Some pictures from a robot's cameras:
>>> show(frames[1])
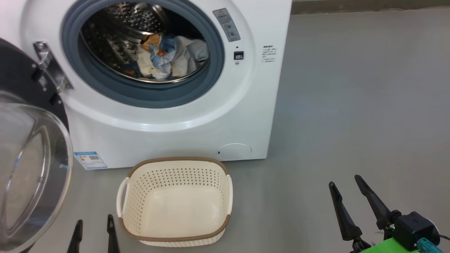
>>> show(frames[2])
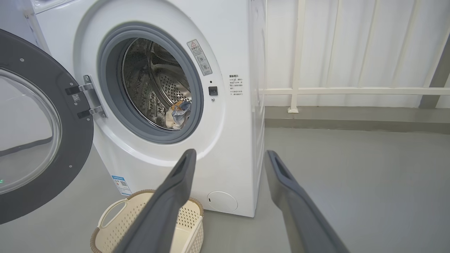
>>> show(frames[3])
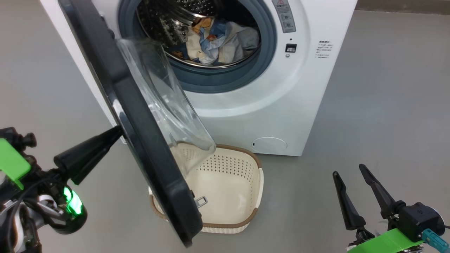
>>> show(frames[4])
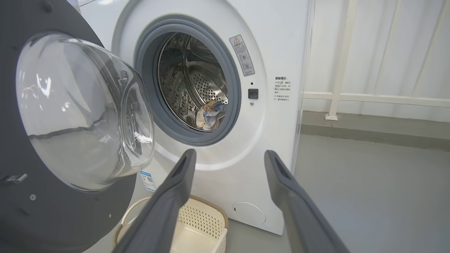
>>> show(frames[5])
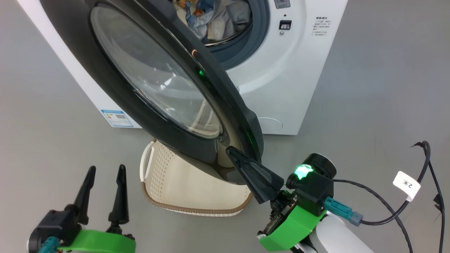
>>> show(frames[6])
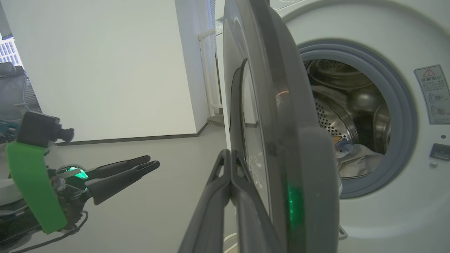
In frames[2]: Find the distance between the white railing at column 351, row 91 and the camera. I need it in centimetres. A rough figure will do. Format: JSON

{"result_cm": 104}

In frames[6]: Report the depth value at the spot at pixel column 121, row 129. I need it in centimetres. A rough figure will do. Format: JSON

{"result_cm": 159}

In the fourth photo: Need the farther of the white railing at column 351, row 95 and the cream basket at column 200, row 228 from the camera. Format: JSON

{"result": "white railing"}

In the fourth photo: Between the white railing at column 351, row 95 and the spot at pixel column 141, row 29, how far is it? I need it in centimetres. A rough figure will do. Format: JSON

{"result_cm": 108}

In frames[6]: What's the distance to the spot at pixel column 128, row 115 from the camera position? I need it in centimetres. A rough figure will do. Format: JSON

{"result_cm": 157}

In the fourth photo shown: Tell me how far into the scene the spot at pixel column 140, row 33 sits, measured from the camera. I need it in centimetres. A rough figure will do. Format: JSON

{"result_cm": 42}

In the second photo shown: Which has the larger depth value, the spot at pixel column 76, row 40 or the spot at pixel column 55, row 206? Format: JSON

{"result": "spot at pixel column 55, row 206"}

